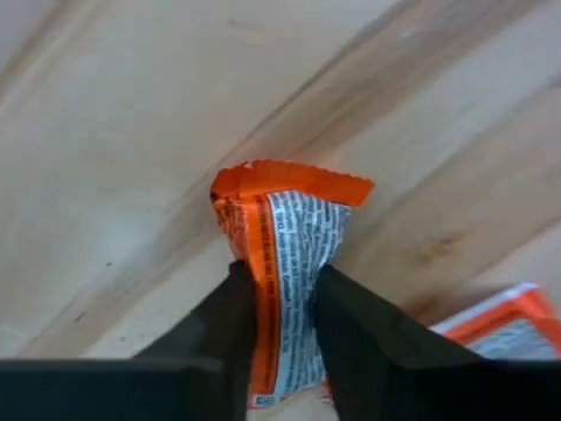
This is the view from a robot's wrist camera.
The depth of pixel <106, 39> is 4 inches.
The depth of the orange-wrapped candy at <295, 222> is 4 inches.
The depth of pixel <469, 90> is 4 inches.
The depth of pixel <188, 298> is 5 inches.
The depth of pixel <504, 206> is 5 inches.
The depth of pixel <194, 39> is 4 inches.
